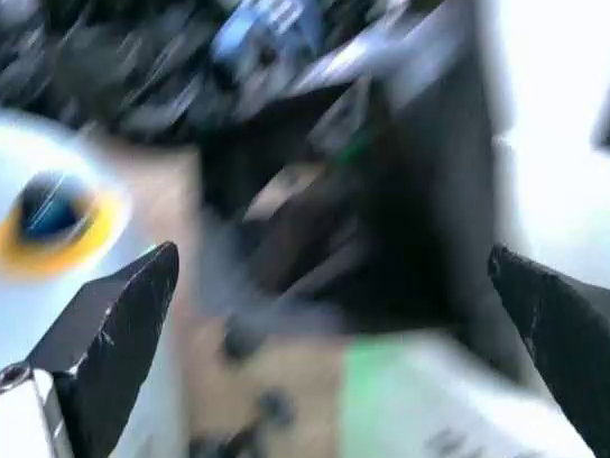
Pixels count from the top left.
hey which is further back, the spot at pixel 572,91 or the spot at pixel 199,374
Answer:
the spot at pixel 572,91
Work out how far the spot at pixel 266,365 is from the spot at pixel 588,74. I need it in m. Round it.
Answer:
around 0.55 m
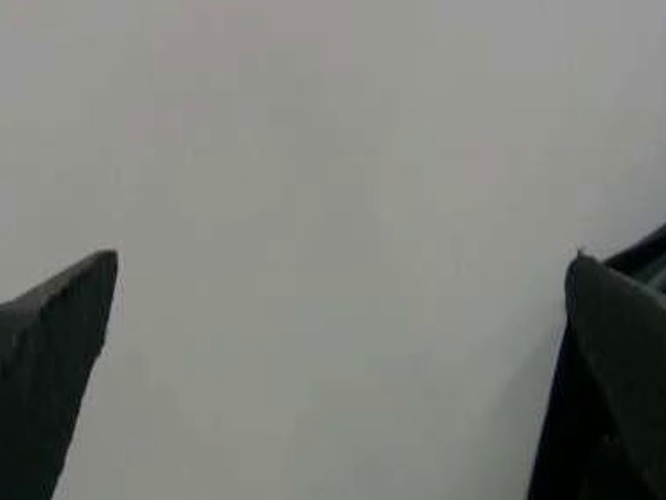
Work out how far the spot at pixel 403,393 is from the spot at pixel 267,218. I need it in m. Round it.
Answer:
around 0.16 m
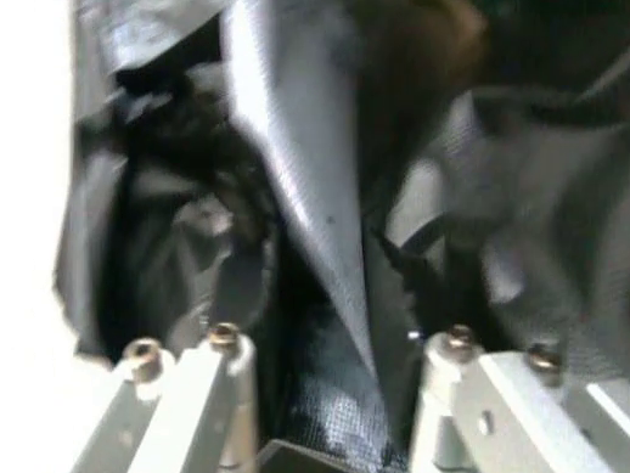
Work out how far the spot at pixel 82,376 is from the spot at pixel 7,322. I need it in m. Round it.
Answer:
around 0.04 m
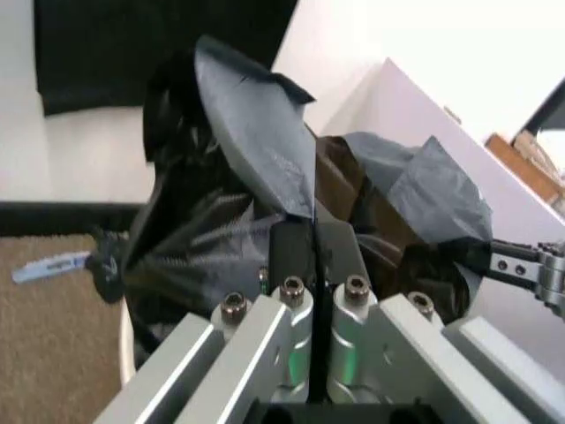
Work out how far the spot at pixel 22,189 is from the spot at pixel 523,78. I need it in m. Round it.
Answer:
around 1.38 m
